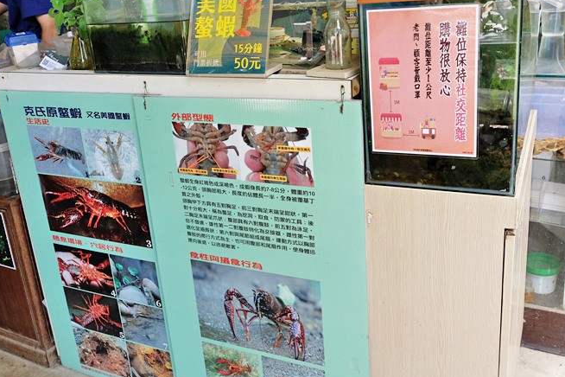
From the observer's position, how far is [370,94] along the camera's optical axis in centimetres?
138

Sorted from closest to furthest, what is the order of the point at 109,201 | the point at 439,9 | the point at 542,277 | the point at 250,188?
the point at 439,9, the point at 250,188, the point at 109,201, the point at 542,277

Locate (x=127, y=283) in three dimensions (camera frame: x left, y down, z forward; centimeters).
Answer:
(54, 33, 196)

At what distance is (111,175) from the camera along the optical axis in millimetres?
1811

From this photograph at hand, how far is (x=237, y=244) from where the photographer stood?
1679 mm

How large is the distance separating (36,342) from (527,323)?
1.94 meters

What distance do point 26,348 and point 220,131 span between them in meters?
1.41

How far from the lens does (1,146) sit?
203 cm

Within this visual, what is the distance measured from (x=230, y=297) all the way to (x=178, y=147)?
0.49m

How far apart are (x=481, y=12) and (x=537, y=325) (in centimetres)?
148

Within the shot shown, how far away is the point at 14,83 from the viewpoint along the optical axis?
1.86m

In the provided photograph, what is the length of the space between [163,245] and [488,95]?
3.52ft

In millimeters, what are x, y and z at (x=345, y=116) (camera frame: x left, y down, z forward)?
(-156, -179, 1396)

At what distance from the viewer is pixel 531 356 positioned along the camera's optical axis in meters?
2.26

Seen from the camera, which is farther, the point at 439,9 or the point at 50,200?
the point at 50,200

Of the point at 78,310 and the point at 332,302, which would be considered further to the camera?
the point at 78,310

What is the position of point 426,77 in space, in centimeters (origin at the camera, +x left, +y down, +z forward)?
(-33, -25, 129)

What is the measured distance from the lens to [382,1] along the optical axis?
49.5 inches

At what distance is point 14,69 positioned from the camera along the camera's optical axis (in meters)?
1.88

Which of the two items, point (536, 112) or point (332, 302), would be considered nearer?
point (332, 302)

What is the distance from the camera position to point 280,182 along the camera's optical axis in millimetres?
1539

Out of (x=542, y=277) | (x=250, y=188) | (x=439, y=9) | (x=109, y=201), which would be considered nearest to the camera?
(x=439, y=9)

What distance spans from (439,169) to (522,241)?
0.51 m
